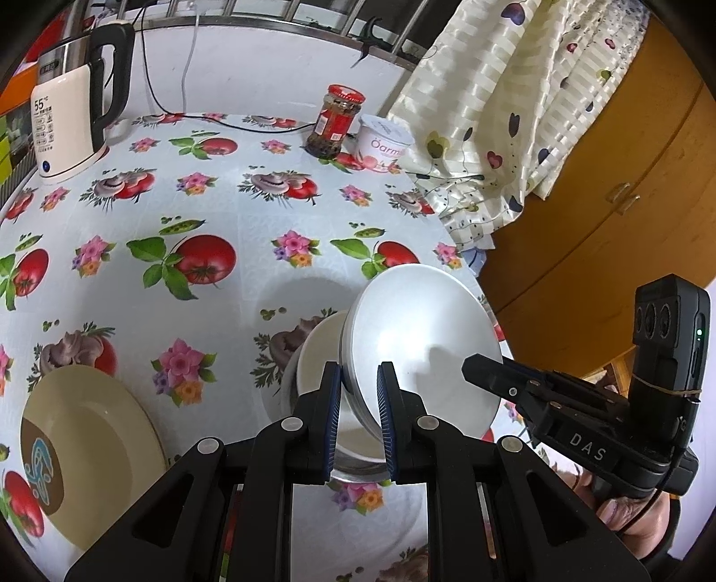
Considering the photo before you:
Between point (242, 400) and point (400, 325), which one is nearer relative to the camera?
point (400, 325)

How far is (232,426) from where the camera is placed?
183 millimetres

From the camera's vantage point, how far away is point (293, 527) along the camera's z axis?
155 millimetres

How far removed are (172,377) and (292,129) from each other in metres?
0.504

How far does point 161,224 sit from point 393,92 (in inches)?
25.97

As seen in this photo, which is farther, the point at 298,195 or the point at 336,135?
the point at 336,135

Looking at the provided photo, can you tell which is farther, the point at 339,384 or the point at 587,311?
the point at 587,311

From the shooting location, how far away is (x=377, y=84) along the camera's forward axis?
1.803ft

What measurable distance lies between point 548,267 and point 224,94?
1132mm

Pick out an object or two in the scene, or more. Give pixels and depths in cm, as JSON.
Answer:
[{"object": "plain white bowl", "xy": [425, 340], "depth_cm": 18.5}, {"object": "tablecloth", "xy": [224, 215], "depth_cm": 29.0}]

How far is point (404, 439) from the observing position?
73mm

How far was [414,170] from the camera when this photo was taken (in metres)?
0.644

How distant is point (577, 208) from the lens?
26.83 inches

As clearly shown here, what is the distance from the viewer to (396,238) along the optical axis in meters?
0.393

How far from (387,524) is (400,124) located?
2.498 ft

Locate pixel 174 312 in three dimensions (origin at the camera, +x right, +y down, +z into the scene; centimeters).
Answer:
(-16.3, 1.1, 20.9)

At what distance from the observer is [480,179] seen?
0.625 metres

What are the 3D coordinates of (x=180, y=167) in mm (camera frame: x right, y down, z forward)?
(-254, -192, 305)
